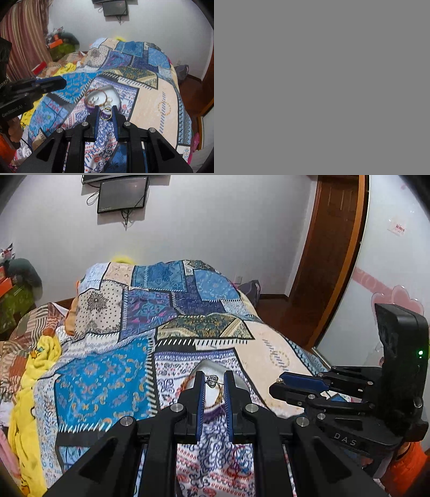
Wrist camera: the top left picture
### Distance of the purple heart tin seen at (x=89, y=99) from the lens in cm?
Looks like 22.7 cm.

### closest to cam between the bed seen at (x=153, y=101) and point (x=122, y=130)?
The nearer one is point (x=122, y=130).

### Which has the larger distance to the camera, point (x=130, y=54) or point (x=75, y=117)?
The more distant is point (x=130, y=54).

